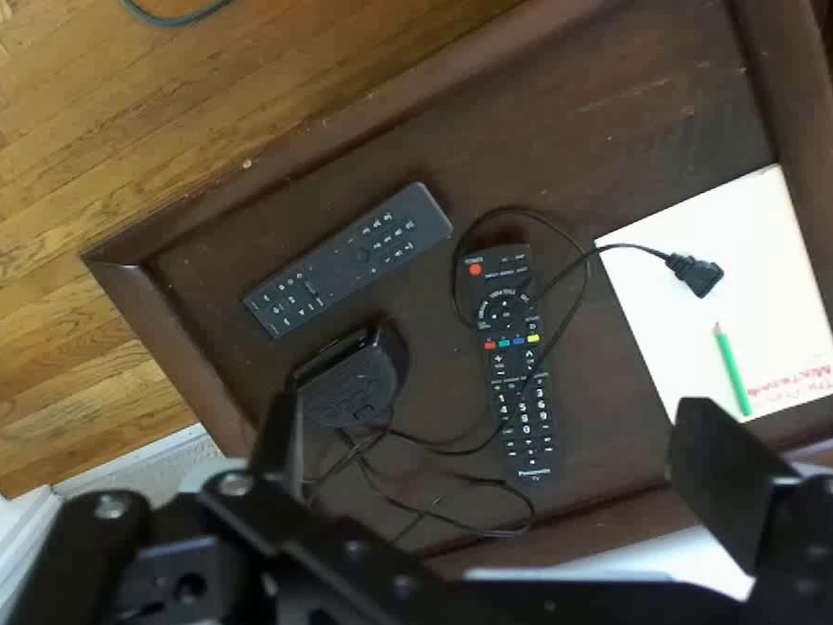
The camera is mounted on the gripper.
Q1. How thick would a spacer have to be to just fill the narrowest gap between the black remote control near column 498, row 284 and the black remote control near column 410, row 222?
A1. 23 mm

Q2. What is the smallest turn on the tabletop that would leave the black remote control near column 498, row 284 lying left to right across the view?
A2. 77 deg

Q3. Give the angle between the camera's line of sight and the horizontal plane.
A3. 65 deg

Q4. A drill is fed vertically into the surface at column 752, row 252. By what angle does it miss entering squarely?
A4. 2 deg

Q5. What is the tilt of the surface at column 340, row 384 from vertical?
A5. 89 deg

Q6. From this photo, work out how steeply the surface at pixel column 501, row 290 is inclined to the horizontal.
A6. 2 deg

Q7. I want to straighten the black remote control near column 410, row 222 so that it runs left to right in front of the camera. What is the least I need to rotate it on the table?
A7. 34 deg

